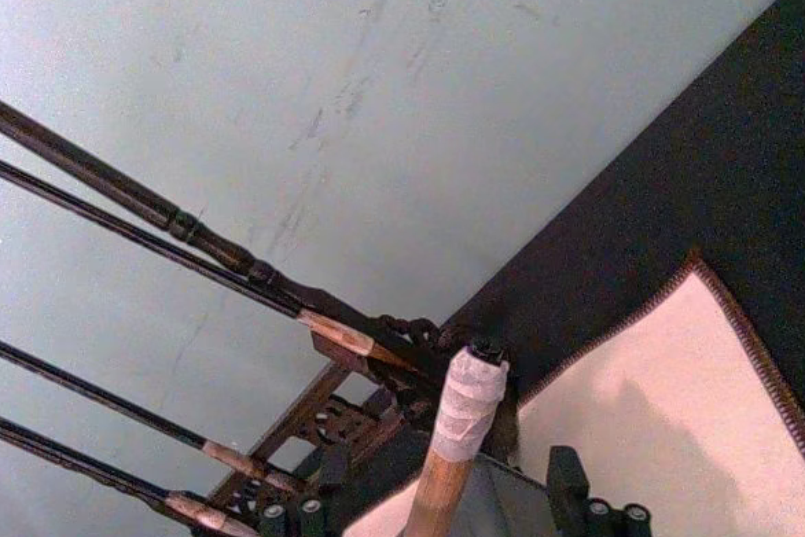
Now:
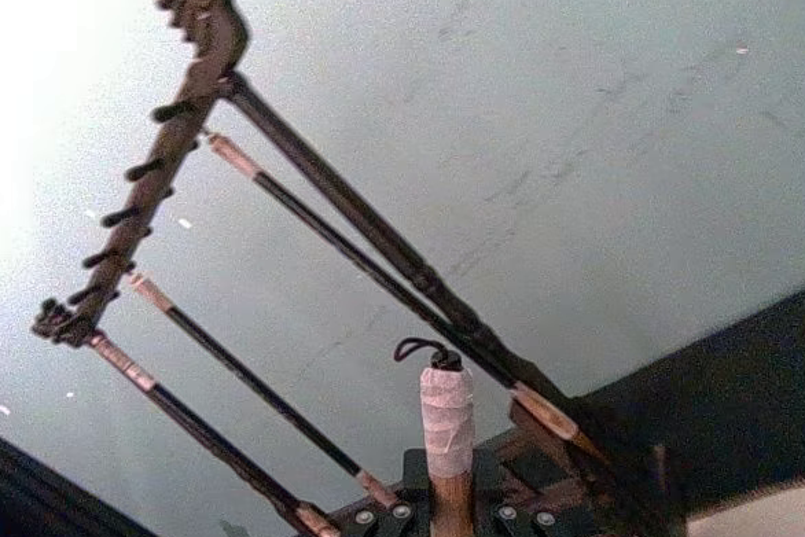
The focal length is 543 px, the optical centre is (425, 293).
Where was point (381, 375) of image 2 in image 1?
[253, 351]
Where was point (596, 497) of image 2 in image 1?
[408, 405]
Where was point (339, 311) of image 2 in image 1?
[188, 295]
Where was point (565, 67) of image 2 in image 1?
out of view
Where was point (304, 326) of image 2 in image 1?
[158, 319]
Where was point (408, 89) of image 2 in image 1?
[175, 46]
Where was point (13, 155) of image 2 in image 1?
out of view
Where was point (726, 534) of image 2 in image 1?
[544, 411]
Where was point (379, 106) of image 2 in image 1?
[152, 70]
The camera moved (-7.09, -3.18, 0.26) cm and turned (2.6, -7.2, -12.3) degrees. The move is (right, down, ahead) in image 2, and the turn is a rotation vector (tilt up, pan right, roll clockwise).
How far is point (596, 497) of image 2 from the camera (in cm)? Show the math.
Match in image 1: (408, 405)
Lens distortion: small
With the camera's turn undone = (408, 405) rotated by (-2.6, 7.2, 12.3) degrees = (450, 432)
Parallax in x = 450 − 596 = -146 px
Pixels from centre = 450 − 425 = 25 px
Depth = (focal length × move right − pixels from centre × move ahead) / parallax = (543 × (-7.09) − 25 × 0.26) / (-146) = (-3849.87 − 6.5) / (-146) = -3856.37 / (-146) = 26.4 cm
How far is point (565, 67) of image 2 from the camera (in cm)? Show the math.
Match in image 1: out of view, so can't triangulate
Depth by eye ≈ 33.5 cm
